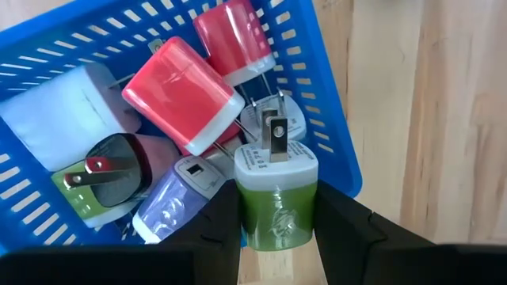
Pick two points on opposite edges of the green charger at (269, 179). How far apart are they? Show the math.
Actual size ≈ 2.8 cm
Edges: (236, 179), (317, 179)
Apparent size = 317 - 236 = 81 px
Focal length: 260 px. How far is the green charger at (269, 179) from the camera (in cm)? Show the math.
Distance from the camera = focal length × actual size / apparent size = 260 × 2.8 / 81 = 9.0 cm
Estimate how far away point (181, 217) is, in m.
0.096
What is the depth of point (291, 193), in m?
0.087
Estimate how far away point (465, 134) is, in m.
0.181
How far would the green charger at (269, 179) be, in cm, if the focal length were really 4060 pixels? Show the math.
Distance from the camera = focal length × actual size / apparent size = 4060 × 2.8 / 81 = 140.3 cm
